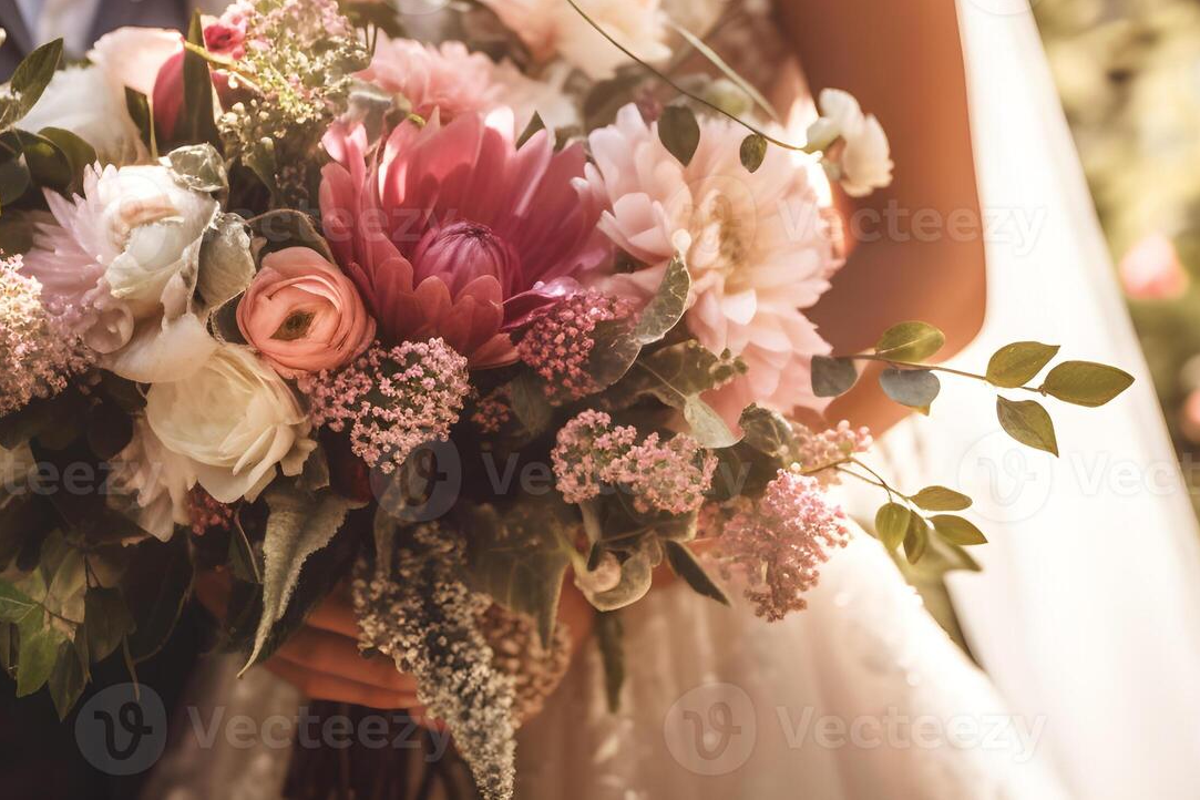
**Question:** does the pink dahlia at (x=722, y=246) sit further than 300 mm away from the lens
**Answer:** yes

**Question:** Calculate the distance from the white rose at (x=130, y=267) to the pink dahlia at (x=722, y=246). In millimeters, please. Just the number.
**Answer:** 203

**Question:** how far between the spot at pixel (x=67, y=126) and the spot at pixel (x=916, y=300)
In millimeters, please. Just the number.
**Answer:** 426

**Question:** What's the z-distance of the white rose at (x=130, y=267) from the camera? In millimeters, please. Just the number.
**Answer:** 490

**Question:** Estimate the camera's range to the eucalyptus sprig at (x=1000, y=372). In millimeters, please. Just the number.
**Answer:** 554

**Question:** I want to know how far the spot at pixel (x=141, y=311) is from the camera. In millimeters, please. Just the number.
**Answer:** 510

